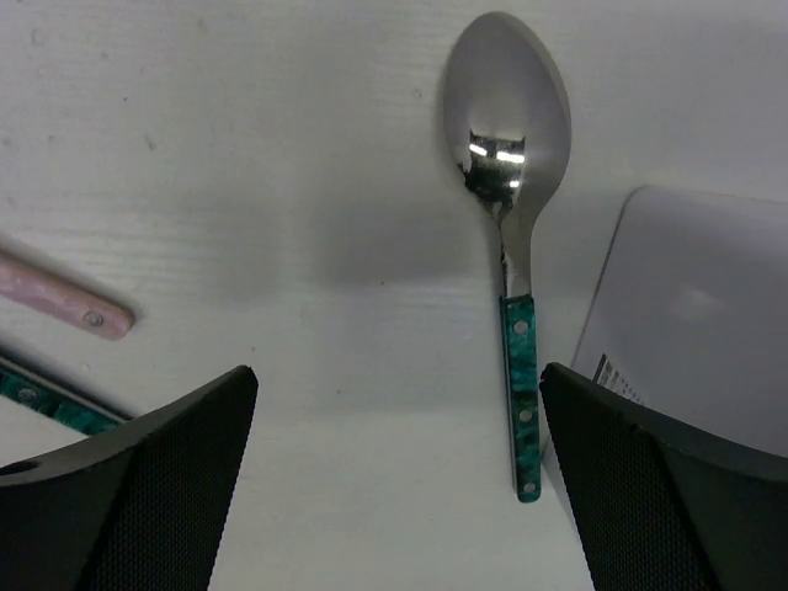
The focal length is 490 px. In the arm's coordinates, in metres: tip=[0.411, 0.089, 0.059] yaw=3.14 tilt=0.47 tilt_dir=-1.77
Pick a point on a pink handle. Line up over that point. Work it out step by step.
Pink handle: at (28, 286)
Going straight down, the gripper lands at: (389, 301)
Gap right in the picture ≈ -0.130 m
Gap up in the picture ≈ 0.013 m
Picture right, in the arm's axes = (cos(yaw), sin(yaw)) = (cos(3.14), sin(3.14)) = (-1.000, 0.002)
Picture up, in the arm's axes = (-sin(yaw), cos(yaw)) = (-0.002, -1.000)
Move = gap right * picture right + gap up * picture up = -0.130 * (-1.000, 0.002) + 0.013 * (-0.002, -1.000) = (0.130, -0.013) m
New position = tip + move = (0.411, 0.089) + (0.130, -0.013) = (0.541, 0.076) m
Distance to move = sqrt(0.130^2 + (-0.013)^2) = 0.131 m
Lined up before moving (within 0.02 m)? 0.131 >= 0.02, so no
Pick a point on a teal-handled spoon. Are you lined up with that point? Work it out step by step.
Teal-handled spoon: at (505, 95)
Going straight down, the gripper lands at: (389, 301)
Gap right in the picture ≈ 0.040 m
Gap up in the picture ≈ 0.075 m
Picture right, in the arm's axes = (cos(yaw), sin(yaw)) = (cos(3.14), sin(3.14)) = (-1.000, 0.002)
Picture up, in the arm's axes = (-sin(yaw), cos(yaw)) = (-0.002, -1.000)
Move = gap right * picture right + gap up * picture up = 0.040 * (-1.000, 0.002) + 0.075 * (-0.002, -1.000) = (-0.040, -0.075) m
New position = tip + move = (0.411, 0.089) + (-0.040, -0.075) = (0.371, 0.014) m
Distance to move = sqrt((-0.040)^2 + (-0.075)^2) = 0.085 m
Lined up (within 0.02 m)? 0.085 >= 0.02, so no
